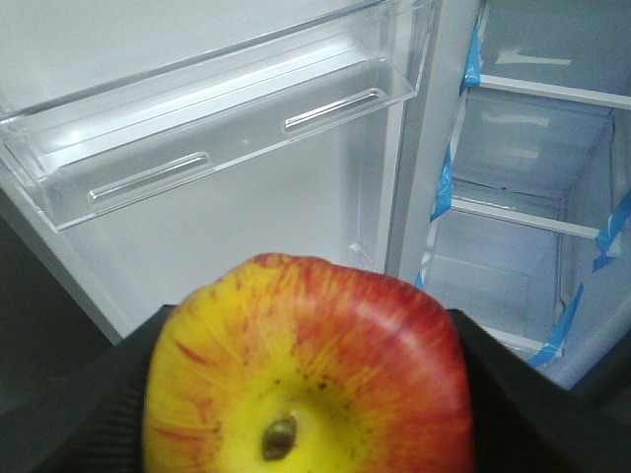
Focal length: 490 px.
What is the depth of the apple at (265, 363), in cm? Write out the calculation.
Real size ~ 5.8 cm
Edges: (151, 363), (463, 363)
Size in the image = 463 - 151 = 312 px
Distance = focal length * real size / size in the image = 490 * 5.8 / 312 = 9.1 cm
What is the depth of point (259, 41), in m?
0.37
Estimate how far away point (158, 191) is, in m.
0.32
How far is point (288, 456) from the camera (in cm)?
8.8
